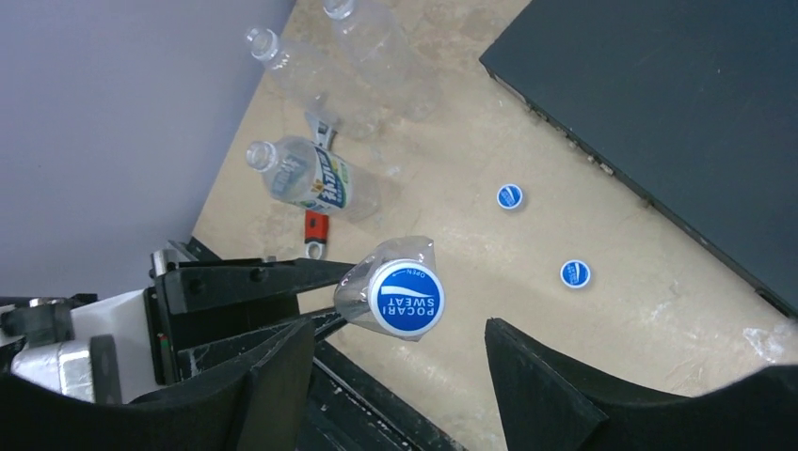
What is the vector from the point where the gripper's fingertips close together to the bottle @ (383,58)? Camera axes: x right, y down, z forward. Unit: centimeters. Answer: (-2.1, -21.6, 28.0)
